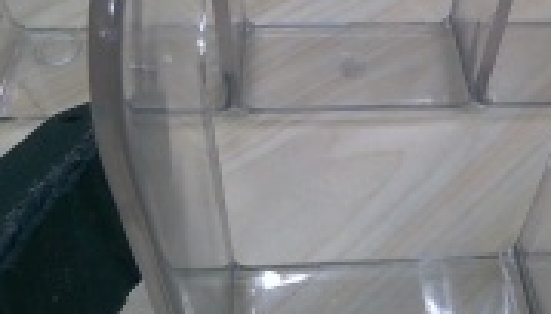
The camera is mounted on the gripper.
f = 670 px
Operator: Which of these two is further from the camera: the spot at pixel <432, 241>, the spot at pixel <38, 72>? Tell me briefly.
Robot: The spot at pixel <38, 72> is farther.
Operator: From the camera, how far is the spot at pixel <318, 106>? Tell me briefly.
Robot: It's 224 mm away.
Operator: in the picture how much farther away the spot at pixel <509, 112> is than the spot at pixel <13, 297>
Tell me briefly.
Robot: Something like 150 mm.
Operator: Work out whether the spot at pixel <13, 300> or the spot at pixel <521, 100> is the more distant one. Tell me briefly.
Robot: The spot at pixel <521, 100> is the farther one.
